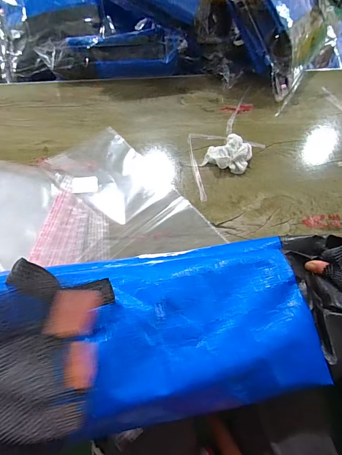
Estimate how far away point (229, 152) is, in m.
0.546
